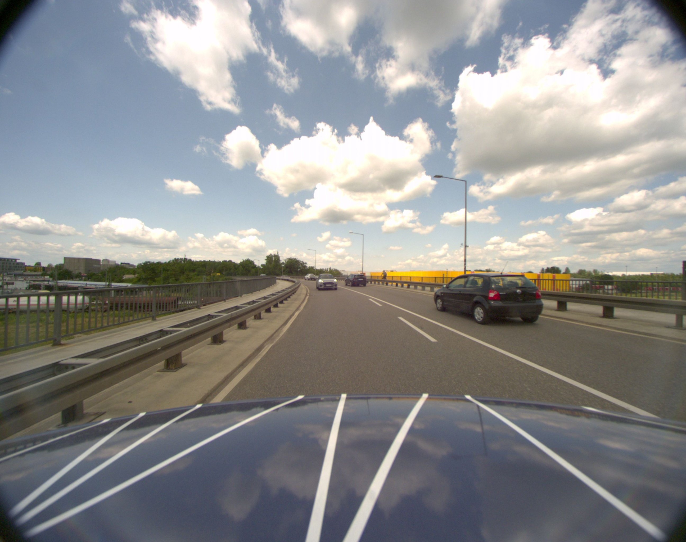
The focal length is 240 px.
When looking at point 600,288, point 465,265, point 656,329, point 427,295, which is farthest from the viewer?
point 465,265

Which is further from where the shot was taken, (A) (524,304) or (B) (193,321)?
(B) (193,321)

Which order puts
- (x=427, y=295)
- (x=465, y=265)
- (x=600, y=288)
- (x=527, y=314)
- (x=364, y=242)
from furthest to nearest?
(x=364, y=242) > (x=465, y=265) > (x=427, y=295) > (x=600, y=288) > (x=527, y=314)

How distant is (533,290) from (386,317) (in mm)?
4439

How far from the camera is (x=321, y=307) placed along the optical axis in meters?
12.0

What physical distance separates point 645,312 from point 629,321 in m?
1.56

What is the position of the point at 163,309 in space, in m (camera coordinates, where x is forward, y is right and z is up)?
(7.26, -5.45, -1.07)

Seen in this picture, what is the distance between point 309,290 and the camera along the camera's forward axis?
23.5 metres

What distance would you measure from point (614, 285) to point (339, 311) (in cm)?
1038

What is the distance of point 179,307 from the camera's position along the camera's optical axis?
800 cm

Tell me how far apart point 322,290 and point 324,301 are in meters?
8.57

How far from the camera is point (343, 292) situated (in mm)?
19675

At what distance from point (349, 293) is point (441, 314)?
34.8ft

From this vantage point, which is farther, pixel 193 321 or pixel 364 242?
pixel 364 242

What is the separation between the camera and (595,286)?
9438mm

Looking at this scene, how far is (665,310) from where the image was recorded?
539 centimetres

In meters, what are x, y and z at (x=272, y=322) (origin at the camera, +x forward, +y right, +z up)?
(7.99, -2.38, -1.60)

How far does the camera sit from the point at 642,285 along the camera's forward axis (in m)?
8.09

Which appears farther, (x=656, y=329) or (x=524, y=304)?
(x=656, y=329)

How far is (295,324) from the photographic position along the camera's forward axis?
7.96 metres

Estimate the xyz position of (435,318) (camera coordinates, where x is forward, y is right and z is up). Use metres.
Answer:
(8.52, 3.23, -1.59)

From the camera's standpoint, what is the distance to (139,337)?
569 centimetres

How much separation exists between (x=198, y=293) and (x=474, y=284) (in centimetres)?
968
